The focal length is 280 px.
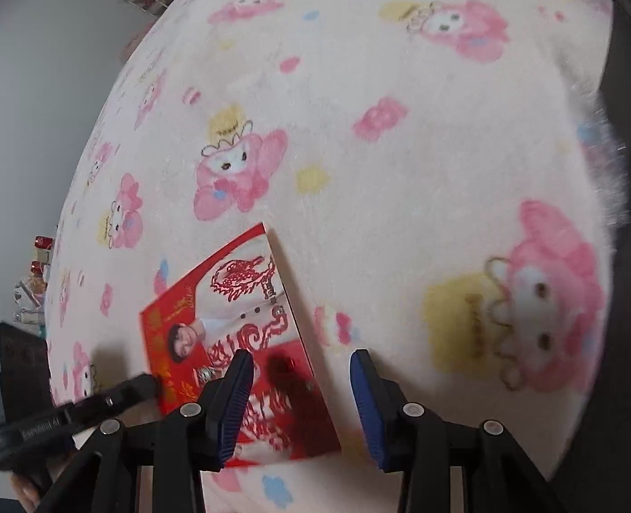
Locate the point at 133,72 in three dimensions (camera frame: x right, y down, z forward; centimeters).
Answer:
(-36.9, -40.2, 40.3)

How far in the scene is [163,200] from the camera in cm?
20.9

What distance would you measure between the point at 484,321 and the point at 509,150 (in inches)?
3.30

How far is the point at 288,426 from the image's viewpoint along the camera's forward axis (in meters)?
0.124

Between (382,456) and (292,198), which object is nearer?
(382,456)

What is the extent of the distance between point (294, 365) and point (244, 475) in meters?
0.083

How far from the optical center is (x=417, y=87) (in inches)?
5.30

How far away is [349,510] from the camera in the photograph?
100mm

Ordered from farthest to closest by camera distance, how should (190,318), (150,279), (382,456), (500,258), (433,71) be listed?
1. (150,279)
2. (190,318)
3. (433,71)
4. (500,258)
5. (382,456)

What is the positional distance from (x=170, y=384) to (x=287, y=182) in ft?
0.515

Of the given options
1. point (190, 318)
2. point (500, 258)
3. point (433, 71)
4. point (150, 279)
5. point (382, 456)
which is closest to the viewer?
point (382, 456)

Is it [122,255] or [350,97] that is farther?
[122,255]

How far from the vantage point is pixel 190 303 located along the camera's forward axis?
0.170 metres

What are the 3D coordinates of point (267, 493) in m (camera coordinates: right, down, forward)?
(-0.026, 0.137, 0.119)

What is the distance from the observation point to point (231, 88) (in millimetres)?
196

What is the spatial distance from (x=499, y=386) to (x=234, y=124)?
8.90 inches

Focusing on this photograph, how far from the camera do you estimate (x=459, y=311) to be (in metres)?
0.106

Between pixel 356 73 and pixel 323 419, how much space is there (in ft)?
0.660

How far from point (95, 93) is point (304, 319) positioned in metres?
1.725

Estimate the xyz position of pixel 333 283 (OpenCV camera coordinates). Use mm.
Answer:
(9, 13, 135)

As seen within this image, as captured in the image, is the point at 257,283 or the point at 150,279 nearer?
the point at 257,283

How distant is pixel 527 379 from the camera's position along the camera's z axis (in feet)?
0.279

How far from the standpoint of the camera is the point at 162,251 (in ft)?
0.653
